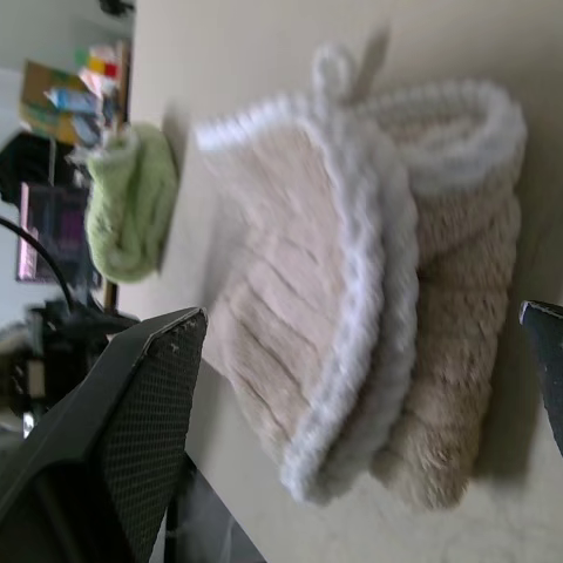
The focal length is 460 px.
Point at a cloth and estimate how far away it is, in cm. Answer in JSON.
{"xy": [134, 173], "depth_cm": 40.8}
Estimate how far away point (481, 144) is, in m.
0.106
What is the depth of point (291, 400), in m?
0.148
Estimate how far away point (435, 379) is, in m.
0.112
